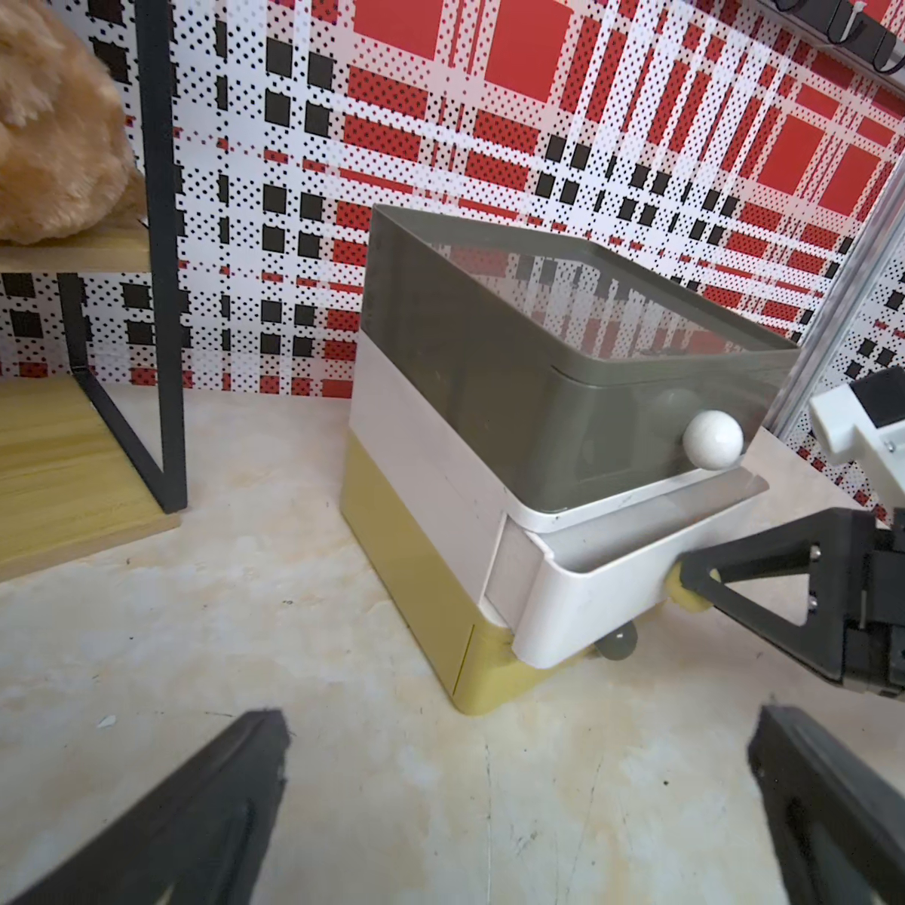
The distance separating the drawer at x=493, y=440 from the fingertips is 15.0 centimeters.
